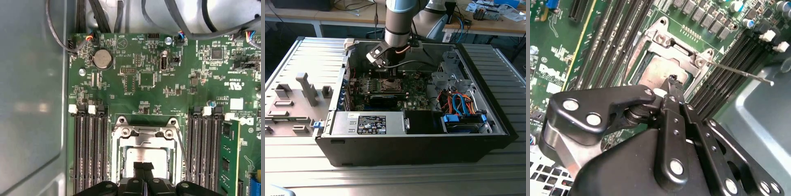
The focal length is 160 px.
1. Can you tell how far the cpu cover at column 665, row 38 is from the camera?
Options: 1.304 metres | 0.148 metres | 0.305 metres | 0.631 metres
0.148 metres
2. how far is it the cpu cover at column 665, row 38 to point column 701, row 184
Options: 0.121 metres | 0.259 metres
0.121 metres
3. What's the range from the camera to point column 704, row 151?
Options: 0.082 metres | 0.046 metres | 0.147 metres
0.082 metres
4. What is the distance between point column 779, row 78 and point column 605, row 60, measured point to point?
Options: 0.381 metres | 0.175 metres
0.175 metres
